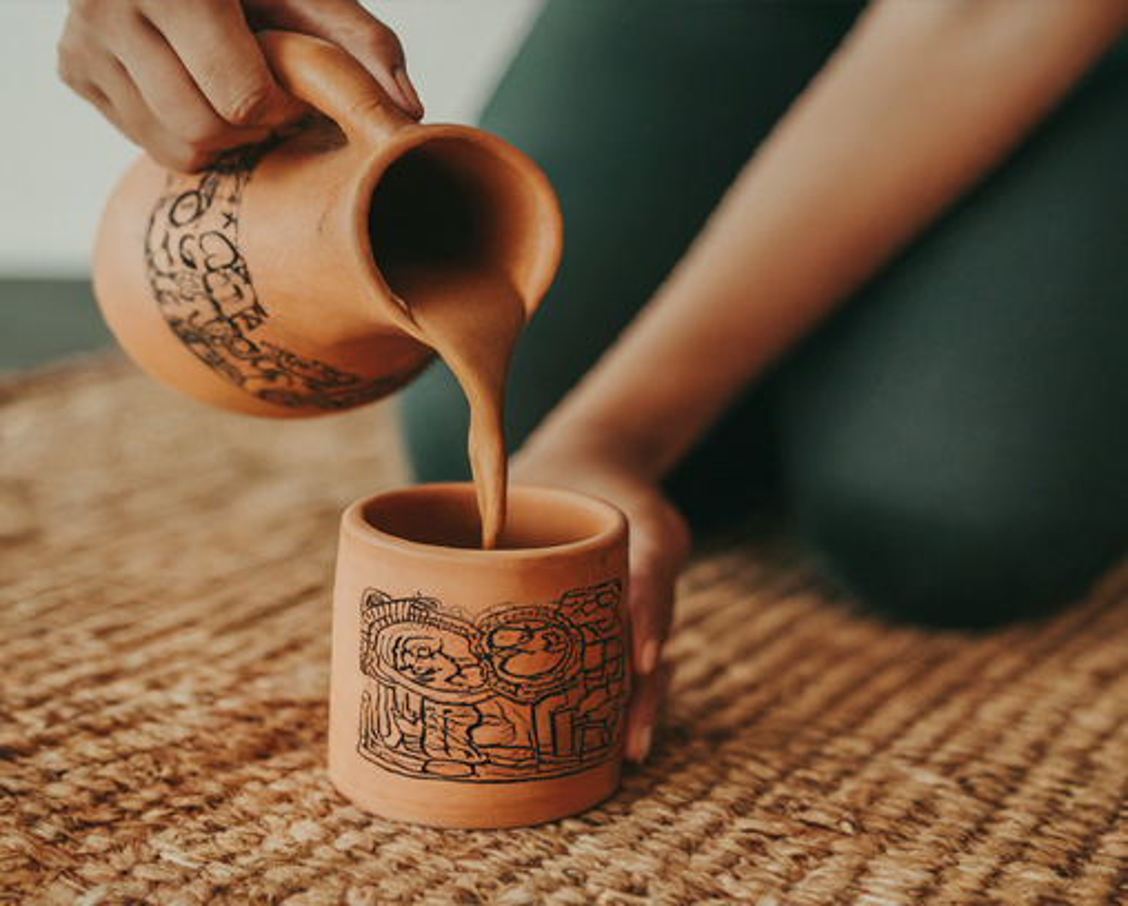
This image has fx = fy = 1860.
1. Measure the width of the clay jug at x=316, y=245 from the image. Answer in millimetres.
About 113 mm
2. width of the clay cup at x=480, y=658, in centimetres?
About 8.3 cm
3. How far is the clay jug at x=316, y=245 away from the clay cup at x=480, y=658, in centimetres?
About 12.4 cm
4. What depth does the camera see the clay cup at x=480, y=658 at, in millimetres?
About 514 mm
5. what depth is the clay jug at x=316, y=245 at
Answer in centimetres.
About 51.9 cm
